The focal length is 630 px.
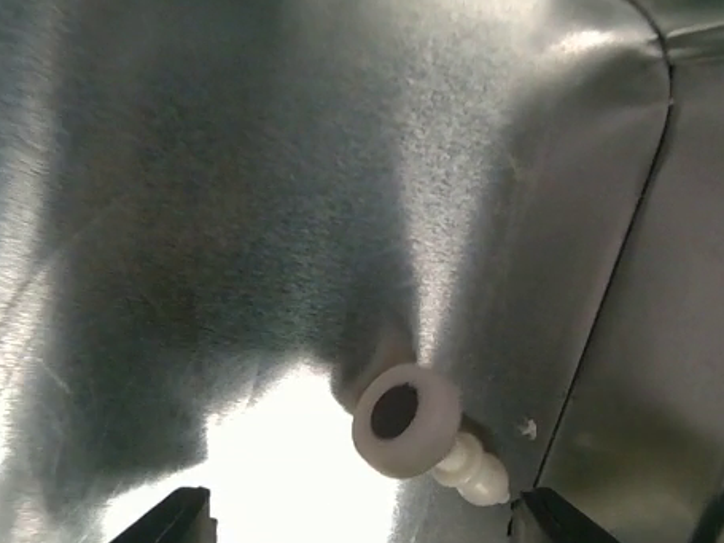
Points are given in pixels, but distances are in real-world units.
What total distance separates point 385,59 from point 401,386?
0.181 feet

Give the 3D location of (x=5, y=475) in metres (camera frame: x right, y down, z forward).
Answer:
(-0.057, 0.033, 0.097)

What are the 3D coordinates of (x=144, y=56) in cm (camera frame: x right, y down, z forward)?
(-3.2, -3.1, 9.1)

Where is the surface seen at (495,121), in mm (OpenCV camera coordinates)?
(23, -26, 109)

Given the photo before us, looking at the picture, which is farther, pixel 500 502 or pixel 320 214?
pixel 500 502

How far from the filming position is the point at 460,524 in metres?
0.125

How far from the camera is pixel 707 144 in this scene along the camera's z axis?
0.109 m

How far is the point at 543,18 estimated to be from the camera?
0.354ft

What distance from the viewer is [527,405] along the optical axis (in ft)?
0.406

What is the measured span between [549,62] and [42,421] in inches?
4.09

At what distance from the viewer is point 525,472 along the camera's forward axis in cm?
12.7

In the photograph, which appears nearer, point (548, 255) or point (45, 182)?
point (45, 182)

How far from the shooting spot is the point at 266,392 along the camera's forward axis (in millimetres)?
107

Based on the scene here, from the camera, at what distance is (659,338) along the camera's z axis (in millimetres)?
108

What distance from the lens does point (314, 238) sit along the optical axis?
104 millimetres

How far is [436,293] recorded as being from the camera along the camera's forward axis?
11.3 cm

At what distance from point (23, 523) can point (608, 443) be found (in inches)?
4.04

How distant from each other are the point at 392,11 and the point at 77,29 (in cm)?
4.7

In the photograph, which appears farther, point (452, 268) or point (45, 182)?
point (452, 268)

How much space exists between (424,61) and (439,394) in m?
0.056

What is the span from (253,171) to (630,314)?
73 mm
